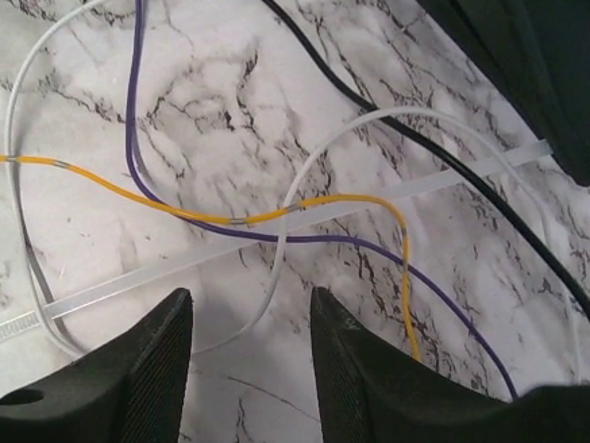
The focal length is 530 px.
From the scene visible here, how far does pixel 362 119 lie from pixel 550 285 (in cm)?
8.9

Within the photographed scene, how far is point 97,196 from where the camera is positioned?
0.158m

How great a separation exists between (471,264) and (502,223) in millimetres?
20

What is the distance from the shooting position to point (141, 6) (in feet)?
0.566

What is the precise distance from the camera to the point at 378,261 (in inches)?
6.98

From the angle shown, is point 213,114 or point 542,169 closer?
point 213,114

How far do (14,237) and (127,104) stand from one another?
5.3 centimetres

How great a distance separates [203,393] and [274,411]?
2.3cm

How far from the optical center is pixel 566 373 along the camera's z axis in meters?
0.188

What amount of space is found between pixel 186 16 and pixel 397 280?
0.367 feet

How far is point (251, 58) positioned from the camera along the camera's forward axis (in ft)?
0.587

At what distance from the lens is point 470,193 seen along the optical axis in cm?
19.1

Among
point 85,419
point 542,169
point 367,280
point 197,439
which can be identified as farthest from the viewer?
point 542,169

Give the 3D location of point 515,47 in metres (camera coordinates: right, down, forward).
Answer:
(0.046, -0.036, 0.115)

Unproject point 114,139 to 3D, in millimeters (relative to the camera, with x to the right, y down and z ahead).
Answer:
(-56, -25, 162)

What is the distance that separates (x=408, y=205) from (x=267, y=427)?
0.086 meters

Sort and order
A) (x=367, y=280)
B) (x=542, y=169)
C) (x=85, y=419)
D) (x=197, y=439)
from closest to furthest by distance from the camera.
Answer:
(x=85, y=419)
(x=197, y=439)
(x=367, y=280)
(x=542, y=169)

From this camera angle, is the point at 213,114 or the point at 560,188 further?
the point at 560,188

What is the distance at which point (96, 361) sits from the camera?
0.297 ft

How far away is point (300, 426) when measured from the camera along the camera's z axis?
16.1 cm

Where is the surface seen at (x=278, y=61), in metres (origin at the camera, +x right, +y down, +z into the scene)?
(-0.006, -0.054, 0.181)

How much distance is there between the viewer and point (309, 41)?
0.609 feet

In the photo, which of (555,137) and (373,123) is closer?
(555,137)
